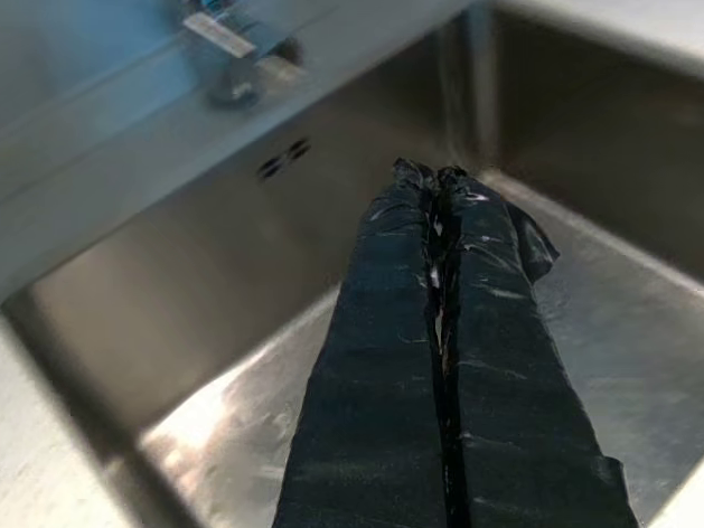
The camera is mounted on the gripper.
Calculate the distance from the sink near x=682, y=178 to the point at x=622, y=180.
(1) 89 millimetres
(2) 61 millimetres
(2)
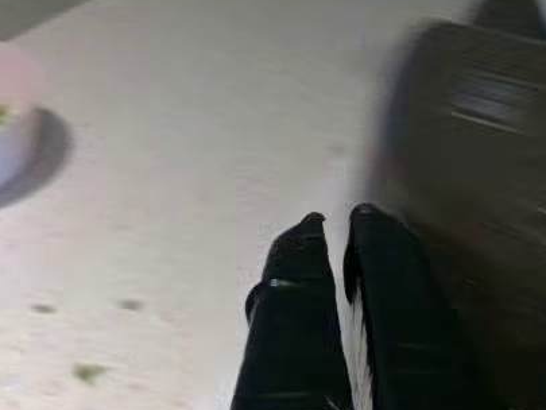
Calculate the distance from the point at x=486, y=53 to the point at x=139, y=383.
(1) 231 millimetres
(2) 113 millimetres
(1)
